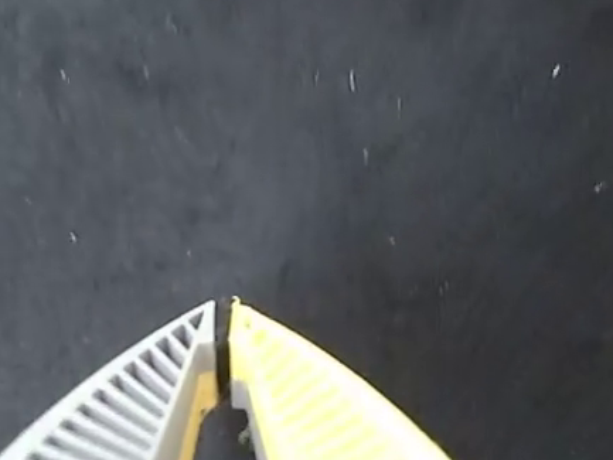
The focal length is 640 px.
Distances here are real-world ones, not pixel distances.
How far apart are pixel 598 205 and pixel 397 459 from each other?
74 mm

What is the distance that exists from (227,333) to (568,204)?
0.073 m

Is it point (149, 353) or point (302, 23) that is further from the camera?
point (302, 23)

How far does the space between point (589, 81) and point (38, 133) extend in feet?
0.377

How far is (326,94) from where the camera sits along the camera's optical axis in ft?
0.443

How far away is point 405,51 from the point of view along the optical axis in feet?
0.445

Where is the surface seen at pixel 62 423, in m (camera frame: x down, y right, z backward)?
(0.028, -0.034, -0.090)

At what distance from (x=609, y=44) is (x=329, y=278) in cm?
7.4

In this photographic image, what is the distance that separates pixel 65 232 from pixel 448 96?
8.5cm

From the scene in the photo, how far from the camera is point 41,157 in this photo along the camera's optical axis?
0.134 metres

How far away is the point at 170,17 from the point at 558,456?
0.118 metres

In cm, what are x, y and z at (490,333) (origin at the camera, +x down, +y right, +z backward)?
(2.0, 3.6, -13.1)

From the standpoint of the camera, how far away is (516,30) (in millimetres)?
136

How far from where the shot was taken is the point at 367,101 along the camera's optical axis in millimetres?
135

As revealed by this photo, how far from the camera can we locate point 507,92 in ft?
0.443

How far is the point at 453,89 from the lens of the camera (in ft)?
0.443

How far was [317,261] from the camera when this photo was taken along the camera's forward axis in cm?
13.2

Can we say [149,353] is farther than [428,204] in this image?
No

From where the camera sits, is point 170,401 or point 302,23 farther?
point 302,23

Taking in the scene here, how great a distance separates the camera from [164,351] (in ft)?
0.364

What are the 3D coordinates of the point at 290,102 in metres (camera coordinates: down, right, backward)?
(-0.027, -0.003, -0.135)
